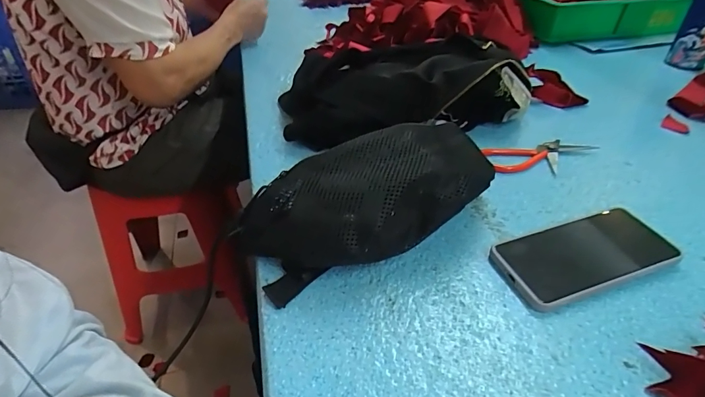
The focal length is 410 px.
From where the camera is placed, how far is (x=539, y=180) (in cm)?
48.9

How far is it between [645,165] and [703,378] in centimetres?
31.2

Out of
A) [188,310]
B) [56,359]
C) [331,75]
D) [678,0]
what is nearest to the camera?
[56,359]

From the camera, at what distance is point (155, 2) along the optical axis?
604mm

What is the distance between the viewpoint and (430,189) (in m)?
0.36

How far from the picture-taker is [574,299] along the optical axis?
351mm

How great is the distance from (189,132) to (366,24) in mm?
382

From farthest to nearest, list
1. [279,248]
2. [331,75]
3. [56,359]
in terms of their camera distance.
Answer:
[331,75] > [279,248] > [56,359]

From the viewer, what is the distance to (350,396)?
297 millimetres

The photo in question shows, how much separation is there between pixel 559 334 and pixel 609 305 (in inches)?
2.30

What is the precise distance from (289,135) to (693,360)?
0.45m

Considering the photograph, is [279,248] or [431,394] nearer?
[431,394]

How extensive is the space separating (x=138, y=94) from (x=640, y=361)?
704mm

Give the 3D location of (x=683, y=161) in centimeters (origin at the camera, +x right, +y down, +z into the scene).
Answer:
(41.7, -4.7, 52.2)

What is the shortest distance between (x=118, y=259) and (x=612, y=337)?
96.1 cm

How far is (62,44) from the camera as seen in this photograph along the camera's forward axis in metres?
0.64

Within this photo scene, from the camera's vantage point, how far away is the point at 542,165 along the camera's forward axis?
0.51m

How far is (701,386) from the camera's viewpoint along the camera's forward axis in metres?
0.28

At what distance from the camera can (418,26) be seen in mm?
694

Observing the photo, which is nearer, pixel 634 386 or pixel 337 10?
pixel 634 386

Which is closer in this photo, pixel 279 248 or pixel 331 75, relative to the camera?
pixel 279 248

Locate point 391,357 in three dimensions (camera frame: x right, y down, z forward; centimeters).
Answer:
(3.0, 12.3, 32.1)

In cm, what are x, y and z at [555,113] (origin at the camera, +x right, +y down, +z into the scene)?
(30.8, -12.9, 63.0)
